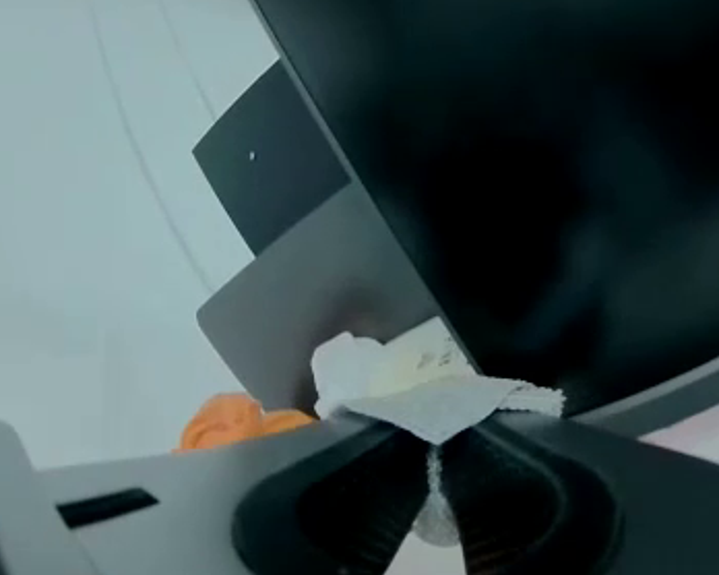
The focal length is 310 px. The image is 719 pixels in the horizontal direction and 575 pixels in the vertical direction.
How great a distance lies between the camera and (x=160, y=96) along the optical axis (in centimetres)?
77.8

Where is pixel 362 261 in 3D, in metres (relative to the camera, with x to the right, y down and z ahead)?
(0.002, -0.019, 0.237)

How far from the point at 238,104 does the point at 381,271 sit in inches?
12.83

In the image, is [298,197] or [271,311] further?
[298,197]

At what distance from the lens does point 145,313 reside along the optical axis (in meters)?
0.57

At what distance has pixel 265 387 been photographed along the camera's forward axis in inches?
13.60

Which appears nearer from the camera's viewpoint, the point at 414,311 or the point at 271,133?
the point at 414,311

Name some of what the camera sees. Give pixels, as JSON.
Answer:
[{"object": "cloth", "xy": [424, 387]}, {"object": "monitor", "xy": [655, 52]}]

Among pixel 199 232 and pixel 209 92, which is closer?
pixel 199 232

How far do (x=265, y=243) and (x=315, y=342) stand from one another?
207 mm

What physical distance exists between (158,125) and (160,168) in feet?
0.50

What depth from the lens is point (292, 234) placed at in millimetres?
256

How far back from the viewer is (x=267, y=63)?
1.39 m

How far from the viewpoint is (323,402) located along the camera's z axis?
23.8cm

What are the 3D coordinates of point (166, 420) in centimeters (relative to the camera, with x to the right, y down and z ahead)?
(-34.0, 23.3, 51.7)

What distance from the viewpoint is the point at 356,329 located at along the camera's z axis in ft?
0.86

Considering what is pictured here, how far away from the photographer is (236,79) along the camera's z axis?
1.12m

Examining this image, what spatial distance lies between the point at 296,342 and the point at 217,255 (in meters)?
0.56
